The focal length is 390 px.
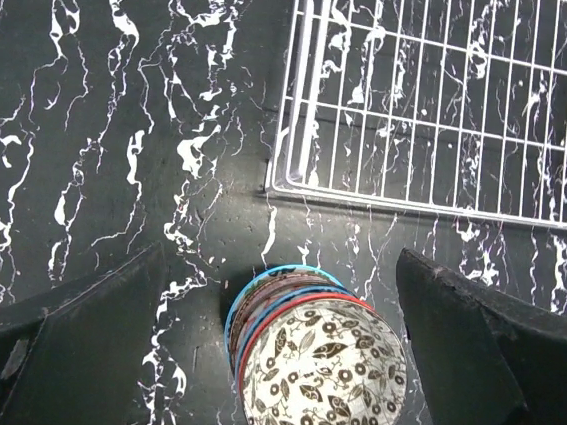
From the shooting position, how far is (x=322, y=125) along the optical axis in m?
0.412

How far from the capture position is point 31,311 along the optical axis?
84 mm

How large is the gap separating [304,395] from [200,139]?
24.9cm

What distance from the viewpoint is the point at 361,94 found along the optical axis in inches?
16.59

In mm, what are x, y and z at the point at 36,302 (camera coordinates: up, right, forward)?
(-21, -58, 91)

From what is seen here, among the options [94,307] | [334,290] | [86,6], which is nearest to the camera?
[94,307]

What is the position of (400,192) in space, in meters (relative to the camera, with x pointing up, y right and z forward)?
(0.022, 0.128, 0.428)

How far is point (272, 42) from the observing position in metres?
0.403

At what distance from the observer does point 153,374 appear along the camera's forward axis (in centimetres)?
37.4

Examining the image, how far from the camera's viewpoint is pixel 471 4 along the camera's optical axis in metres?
0.451

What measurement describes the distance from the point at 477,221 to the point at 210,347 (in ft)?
1.061

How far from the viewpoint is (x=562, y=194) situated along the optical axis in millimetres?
469

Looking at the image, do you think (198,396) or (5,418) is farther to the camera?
(198,396)

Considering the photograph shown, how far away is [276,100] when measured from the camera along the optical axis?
0.403 metres

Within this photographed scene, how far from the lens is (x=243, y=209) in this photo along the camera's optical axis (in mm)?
394

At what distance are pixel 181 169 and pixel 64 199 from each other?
0.110m

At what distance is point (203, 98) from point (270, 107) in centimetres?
6.8

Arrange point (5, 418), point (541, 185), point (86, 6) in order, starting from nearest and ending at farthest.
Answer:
point (5, 418) < point (86, 6) < point (541, 185)

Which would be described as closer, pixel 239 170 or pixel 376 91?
pixel 239 170

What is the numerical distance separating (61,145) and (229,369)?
0.267 m

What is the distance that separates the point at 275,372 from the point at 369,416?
76 mm

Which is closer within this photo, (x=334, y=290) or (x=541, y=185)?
(x=334, y=290)

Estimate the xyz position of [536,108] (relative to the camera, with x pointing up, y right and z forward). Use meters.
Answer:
(0.126, 0.306, 0.466)
